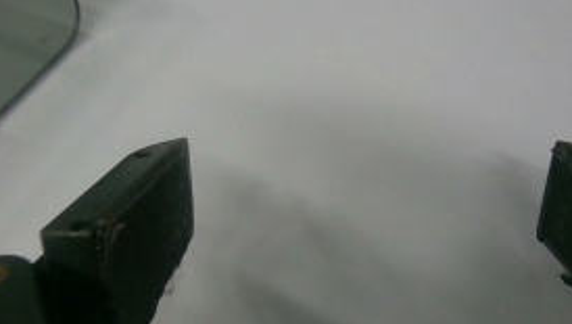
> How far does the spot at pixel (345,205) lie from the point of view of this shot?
12.1 centimeters or so.
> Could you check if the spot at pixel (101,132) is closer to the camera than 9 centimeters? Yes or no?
no
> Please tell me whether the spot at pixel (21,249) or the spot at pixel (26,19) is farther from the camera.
Probably the spot at pixel (26,19).
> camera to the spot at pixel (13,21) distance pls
It's about 14.9 centimeters away.
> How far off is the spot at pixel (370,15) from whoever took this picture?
Depth: 15.6 centimeters.
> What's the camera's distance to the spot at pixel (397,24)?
15.2 centimeters.
